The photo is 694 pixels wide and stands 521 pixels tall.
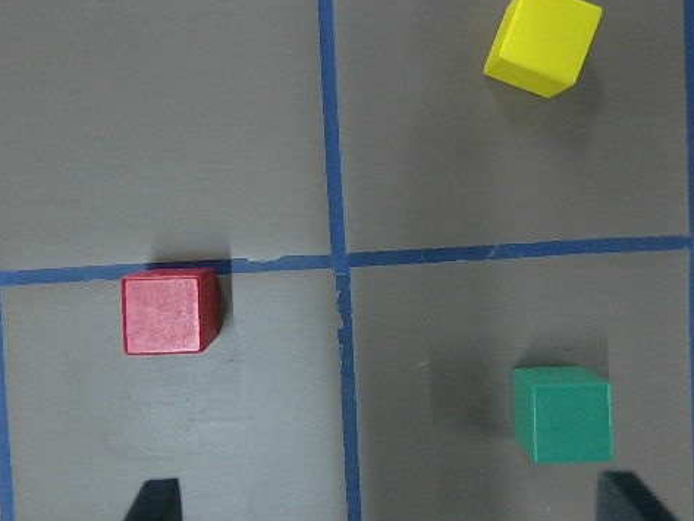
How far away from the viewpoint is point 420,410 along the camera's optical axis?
47.1 cm

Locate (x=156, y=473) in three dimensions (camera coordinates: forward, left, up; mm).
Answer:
(471, 132, -147)

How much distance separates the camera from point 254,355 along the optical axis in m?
0.47

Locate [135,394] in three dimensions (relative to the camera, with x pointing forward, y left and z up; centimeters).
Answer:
(46.7, 14.5, -9.2)

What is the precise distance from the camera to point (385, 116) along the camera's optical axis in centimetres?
45.7

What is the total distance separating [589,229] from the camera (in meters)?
0.47

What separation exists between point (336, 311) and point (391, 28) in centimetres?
19.4

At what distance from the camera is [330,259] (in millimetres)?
463

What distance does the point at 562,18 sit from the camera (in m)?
0.41

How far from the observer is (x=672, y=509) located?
47.9 centimetres

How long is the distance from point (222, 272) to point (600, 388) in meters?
0.25

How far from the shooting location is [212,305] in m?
0.44

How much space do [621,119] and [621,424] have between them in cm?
20.8

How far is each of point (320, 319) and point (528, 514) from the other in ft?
0.65

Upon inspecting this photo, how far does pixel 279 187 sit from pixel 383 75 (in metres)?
0.10

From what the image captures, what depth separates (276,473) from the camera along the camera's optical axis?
47.2 centimetres

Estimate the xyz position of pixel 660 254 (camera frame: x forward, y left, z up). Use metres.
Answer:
(0.467, -0.213, 0.004)

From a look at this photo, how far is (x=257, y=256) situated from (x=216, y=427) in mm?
122
